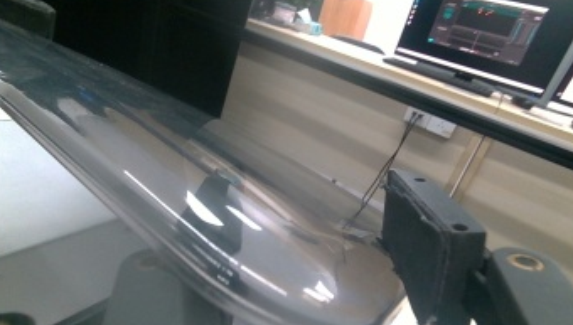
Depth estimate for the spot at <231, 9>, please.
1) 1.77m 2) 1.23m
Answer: 2
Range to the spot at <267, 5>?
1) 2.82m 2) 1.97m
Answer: 2
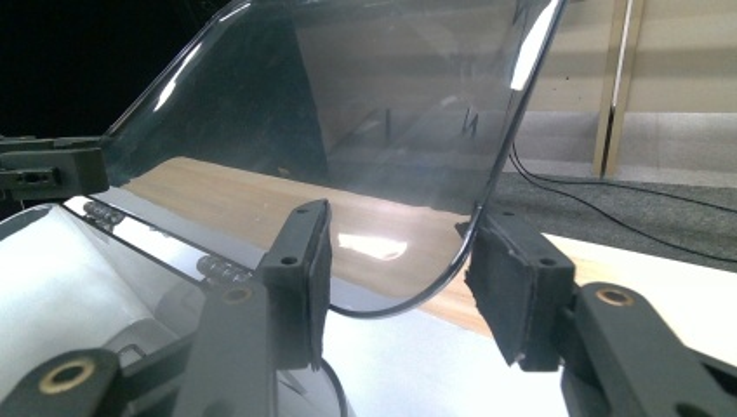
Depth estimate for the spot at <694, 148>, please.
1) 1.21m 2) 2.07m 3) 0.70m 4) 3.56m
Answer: 1
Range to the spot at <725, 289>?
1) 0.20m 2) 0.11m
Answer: 1
